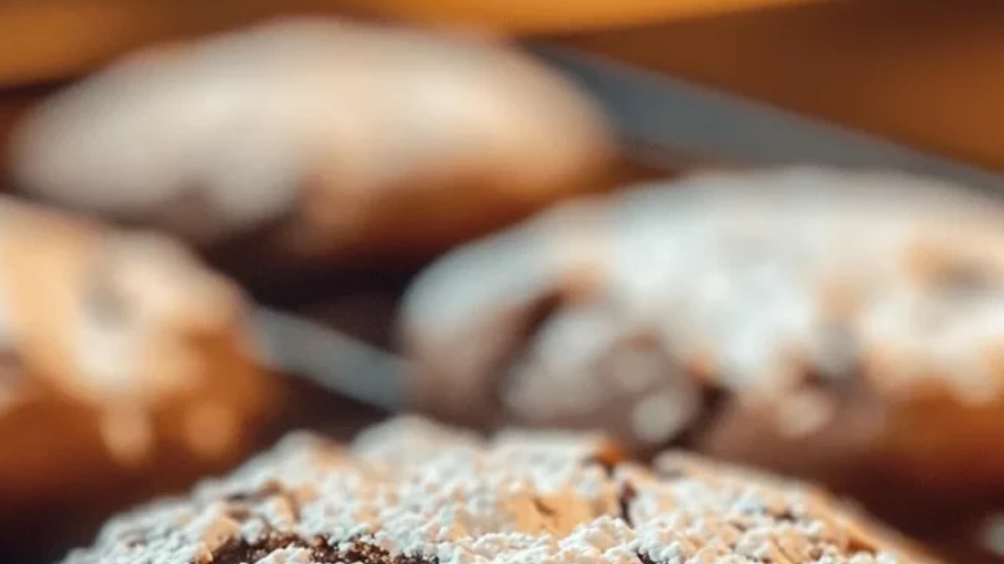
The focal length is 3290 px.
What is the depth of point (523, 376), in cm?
34.3
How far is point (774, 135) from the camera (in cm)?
41.7
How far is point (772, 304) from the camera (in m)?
0.336
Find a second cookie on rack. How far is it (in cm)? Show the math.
Location: (320, 144)
Opposite edges: (11, 149), (610, 139)
Size in the image = sqrt((610 - 11)^2 + (149 - 139)^2) = 599 px
True size: about 7.3 cm
Distance = focal length * true size / size in the image = 3290 * 7.3 / 599 = 40.1 cm
